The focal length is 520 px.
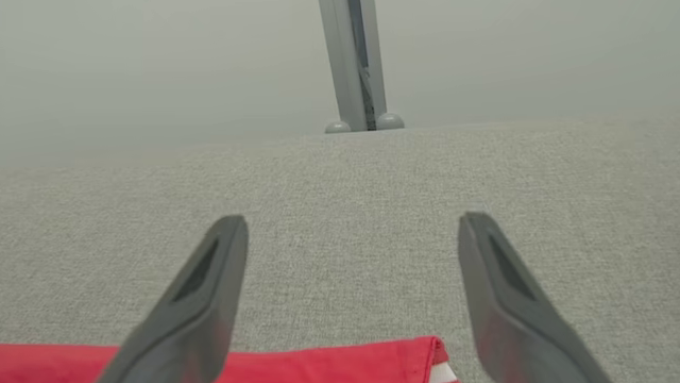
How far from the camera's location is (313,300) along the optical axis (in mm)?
265

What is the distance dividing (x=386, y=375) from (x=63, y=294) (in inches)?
8.07

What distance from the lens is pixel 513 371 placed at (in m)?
0.078

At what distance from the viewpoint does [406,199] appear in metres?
0.330

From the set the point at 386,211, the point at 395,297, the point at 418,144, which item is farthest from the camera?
the point at 418,144

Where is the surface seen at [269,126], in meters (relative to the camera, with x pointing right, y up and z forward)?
(-0.107, 0.099, 0.777)

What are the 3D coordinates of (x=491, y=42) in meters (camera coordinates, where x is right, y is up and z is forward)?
(0.196, 0.196, 0.674)

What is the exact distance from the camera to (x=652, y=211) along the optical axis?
0.288m

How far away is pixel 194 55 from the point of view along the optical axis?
2.409 ft

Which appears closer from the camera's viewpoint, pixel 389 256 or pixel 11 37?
pixel 389 256

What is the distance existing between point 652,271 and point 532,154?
12.8 cm

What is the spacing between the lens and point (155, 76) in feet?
2.487

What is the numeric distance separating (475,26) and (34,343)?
1.950 feet

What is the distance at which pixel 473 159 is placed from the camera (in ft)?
1.208

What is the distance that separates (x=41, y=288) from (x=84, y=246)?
0.128 ft

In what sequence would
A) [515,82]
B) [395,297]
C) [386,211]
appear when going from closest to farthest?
1. [395,297]
2. [386,211]
3. [515,82]

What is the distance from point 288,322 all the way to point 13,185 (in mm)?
329

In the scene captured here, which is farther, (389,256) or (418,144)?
(418,144)

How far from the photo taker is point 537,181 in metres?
0.328

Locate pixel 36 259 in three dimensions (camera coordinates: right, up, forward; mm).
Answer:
(-196, -43, 337)

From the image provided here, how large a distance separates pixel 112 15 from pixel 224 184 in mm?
474

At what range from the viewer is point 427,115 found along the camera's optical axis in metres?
0.742
